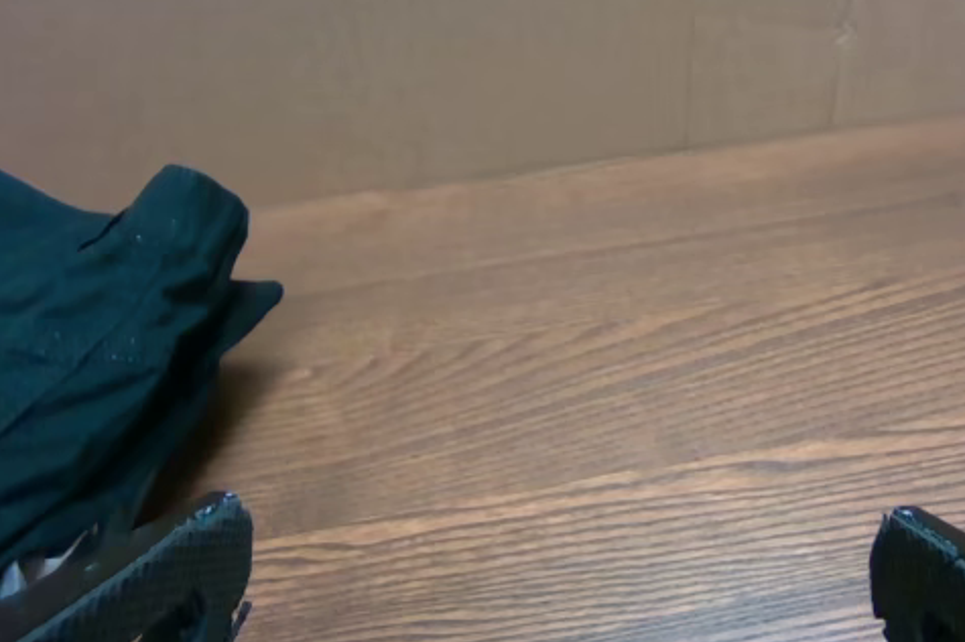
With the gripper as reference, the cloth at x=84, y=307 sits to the left.
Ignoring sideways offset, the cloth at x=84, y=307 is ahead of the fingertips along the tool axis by 16.0cm.
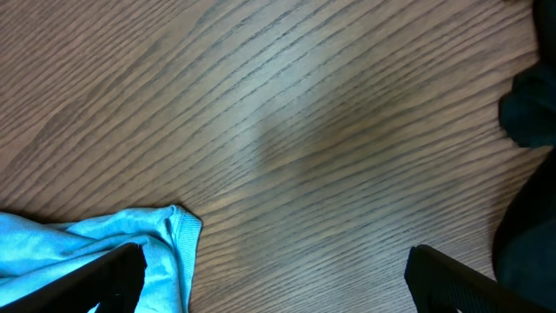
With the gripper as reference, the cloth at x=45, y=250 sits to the left.
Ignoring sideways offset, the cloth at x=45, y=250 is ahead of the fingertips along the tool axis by 9.8cm.
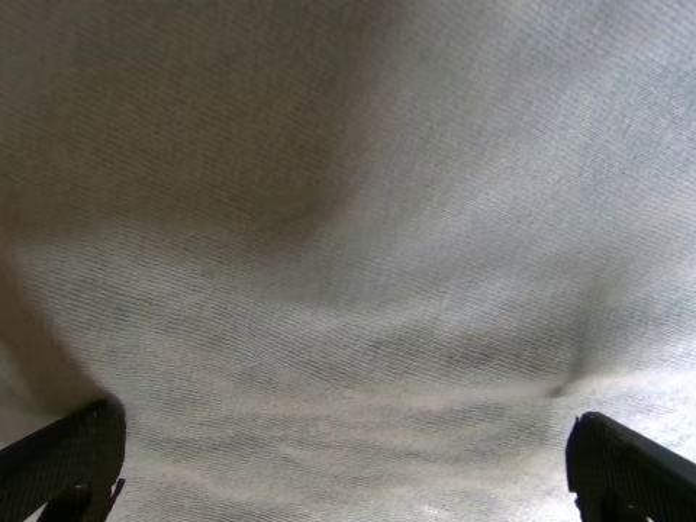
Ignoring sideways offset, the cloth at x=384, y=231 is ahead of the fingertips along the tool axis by 0.6cm.
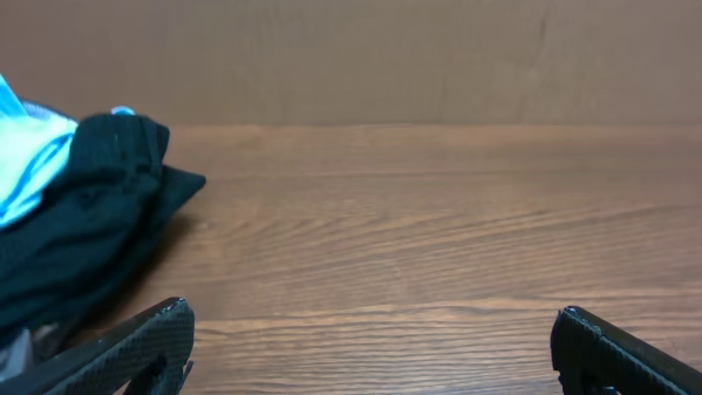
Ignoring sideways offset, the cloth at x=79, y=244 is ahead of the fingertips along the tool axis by 12.4cm.
